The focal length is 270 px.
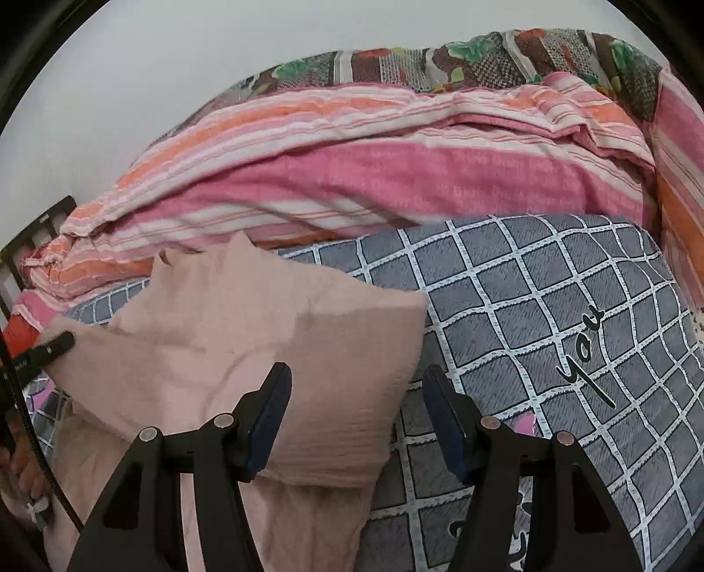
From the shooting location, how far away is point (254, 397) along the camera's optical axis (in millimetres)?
87

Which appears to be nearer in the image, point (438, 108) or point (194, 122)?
point (438, 108)

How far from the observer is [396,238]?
9.43 inches

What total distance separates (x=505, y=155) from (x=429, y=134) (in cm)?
7.8

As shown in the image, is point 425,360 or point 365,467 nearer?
point 365,467

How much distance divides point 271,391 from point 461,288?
6.47 inches

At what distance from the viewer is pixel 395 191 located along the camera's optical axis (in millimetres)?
237

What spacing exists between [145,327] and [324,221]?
243mm

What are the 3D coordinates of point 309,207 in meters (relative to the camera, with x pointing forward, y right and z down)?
(0.260, -0.049, -0.092)

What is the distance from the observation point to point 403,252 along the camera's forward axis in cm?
23.2

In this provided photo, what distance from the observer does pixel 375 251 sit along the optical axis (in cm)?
24.3

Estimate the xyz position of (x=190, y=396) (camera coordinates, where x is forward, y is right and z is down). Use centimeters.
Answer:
(17.7, -13.3, 7.7)

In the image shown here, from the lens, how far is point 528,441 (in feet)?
0.217

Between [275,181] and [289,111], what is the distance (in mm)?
94

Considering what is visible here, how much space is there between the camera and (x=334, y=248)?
0.255 meters

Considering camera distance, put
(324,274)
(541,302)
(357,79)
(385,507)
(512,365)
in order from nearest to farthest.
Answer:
(385,507) → (512,365) → (541,302) → (324,274) → (357,79)

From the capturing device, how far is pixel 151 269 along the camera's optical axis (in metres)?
0.322
